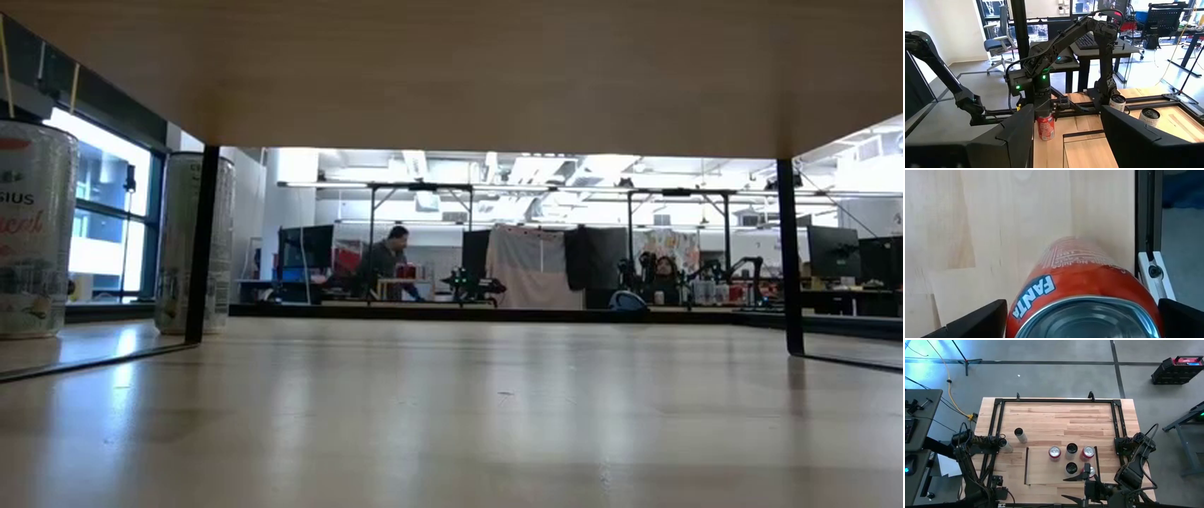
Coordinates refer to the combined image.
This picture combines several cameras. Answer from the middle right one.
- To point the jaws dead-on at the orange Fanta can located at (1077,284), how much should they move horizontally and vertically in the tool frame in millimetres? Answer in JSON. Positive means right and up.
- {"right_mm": -6, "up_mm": 27}
